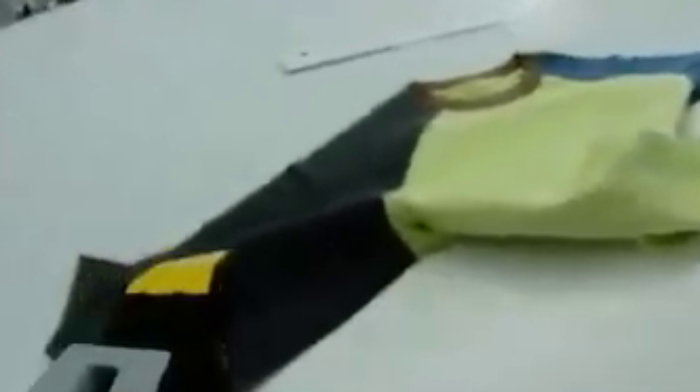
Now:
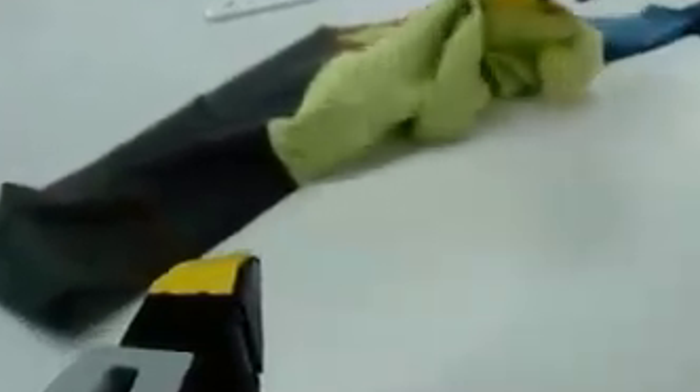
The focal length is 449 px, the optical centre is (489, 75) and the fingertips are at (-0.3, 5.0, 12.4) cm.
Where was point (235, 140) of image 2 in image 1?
[345, 213]
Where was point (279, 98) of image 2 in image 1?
[386, 166]
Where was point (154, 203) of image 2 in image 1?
[259, 283]
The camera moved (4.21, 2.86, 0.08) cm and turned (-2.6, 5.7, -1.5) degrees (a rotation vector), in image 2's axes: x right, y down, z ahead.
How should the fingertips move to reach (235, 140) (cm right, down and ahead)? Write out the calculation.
Match in image 1: (345, 213)
Lens distortion: too large to triangulate
Estimated depth: about 23.5 cm
Right of the camera: about -15.2 cm
Down from the camera: about 3.8 cm
Offset = (right, down, depth) - fingertips = (-15.2, 3.8, 23.5) - (-0.3, 5.0, 12.4) = (-14.9, -1.2, 11.1) cm
Is that point where the fingertips would close? no
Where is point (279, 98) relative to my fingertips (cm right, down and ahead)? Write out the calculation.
Match in image 1: (386, 166)
Lens distortion: too large to triangulate
Estimated depth: about 31.0 cm
Right of the camera: about -15.8 cm
Down from the camera: about 1.7 cm
Offset = (right, down, depth) - fingertips = (-15.8, 1.7, 31.0) - (-0.3, 5.0, 12.4) = (-15.5, -3.3, 18.6) cm
Is that point where the fingertips would close? no
